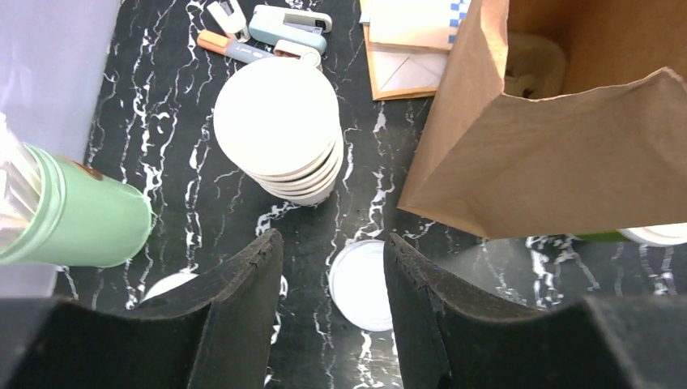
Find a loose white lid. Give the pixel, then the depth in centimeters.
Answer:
(360, 284), 38.0 centimeters

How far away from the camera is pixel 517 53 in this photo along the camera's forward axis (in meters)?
0.406

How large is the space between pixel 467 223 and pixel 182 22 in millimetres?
470

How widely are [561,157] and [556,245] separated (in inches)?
10.80

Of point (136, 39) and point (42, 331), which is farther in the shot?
point (136, 39)

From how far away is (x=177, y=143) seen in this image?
1.485ft

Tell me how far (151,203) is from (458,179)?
370mm

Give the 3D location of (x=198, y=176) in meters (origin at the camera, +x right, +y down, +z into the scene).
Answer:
(-0.176, -0.027, 0.442)

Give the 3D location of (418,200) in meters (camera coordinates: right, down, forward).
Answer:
(0.079, 0.003, 0.341)

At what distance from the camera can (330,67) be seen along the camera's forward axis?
18.39 inches

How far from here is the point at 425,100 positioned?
0.451 metres

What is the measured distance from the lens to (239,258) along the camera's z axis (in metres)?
0.108

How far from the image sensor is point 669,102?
0.124 meters

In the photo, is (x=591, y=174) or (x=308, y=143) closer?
(x=591, y=174)

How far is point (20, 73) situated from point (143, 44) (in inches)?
5.79

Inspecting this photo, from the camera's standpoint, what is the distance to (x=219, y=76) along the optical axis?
0.471m

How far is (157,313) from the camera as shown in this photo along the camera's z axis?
6.5 cm

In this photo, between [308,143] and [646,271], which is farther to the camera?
[646,271]
